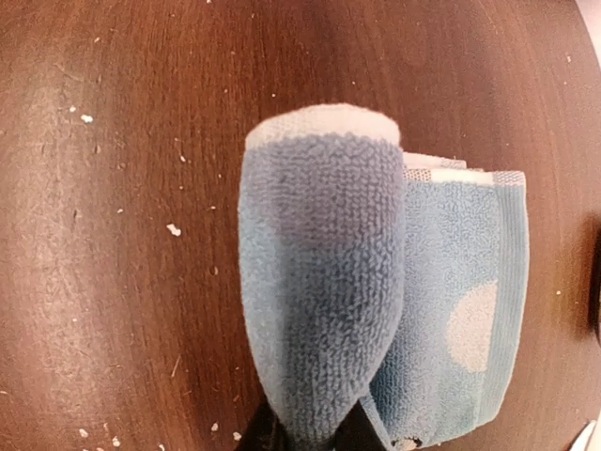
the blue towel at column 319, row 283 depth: 2.5 in
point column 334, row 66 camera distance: 4.8 in
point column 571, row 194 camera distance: 8.0 in
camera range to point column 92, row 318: 3.4 in
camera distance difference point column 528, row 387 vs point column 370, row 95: 2.0 in
